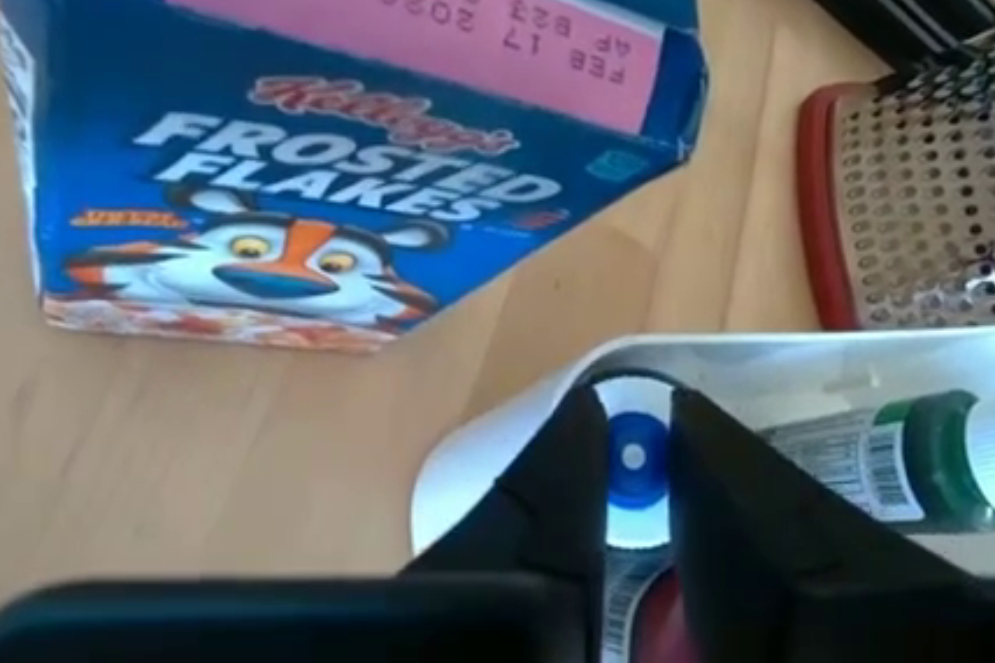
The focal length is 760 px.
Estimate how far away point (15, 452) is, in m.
0.151
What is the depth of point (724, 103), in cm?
29.5
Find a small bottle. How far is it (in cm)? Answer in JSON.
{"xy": [947, 461], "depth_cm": 17.8}
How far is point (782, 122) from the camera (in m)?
0.312
